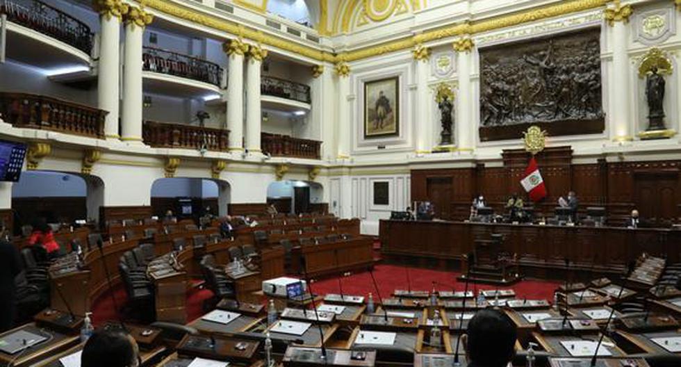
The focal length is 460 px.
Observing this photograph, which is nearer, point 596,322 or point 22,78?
point 596,322

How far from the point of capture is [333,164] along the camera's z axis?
17547 mm

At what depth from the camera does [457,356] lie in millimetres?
2760

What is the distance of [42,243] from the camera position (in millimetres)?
6223

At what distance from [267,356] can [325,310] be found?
1.53m

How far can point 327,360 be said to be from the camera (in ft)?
8.96

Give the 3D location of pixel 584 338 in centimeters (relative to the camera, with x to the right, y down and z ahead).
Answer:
(175, 111, 334)

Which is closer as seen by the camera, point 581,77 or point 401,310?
point 401,310

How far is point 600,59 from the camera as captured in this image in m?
12.5

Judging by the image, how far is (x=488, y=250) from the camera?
32.0 ft

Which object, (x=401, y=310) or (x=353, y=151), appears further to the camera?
(x=353, y=151)

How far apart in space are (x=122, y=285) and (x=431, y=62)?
11.8 m

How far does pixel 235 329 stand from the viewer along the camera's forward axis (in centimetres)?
369

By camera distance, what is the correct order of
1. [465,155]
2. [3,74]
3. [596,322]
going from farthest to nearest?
1. [465,155]
2. [3,74]
3. [596,322]

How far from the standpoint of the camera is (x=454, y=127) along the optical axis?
587 inches

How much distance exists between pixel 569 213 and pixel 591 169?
2.63 metres

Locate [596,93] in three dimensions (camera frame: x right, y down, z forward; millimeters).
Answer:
(6922, -2432, 12555)

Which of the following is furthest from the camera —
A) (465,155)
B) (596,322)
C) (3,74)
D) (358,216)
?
(358,216)

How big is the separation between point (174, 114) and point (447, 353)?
14.5 metres

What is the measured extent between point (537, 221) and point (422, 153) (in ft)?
16.5

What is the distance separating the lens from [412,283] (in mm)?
9375

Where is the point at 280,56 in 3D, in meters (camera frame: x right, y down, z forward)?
(-2.11, -4.46, 16.33)

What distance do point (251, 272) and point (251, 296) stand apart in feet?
1.40
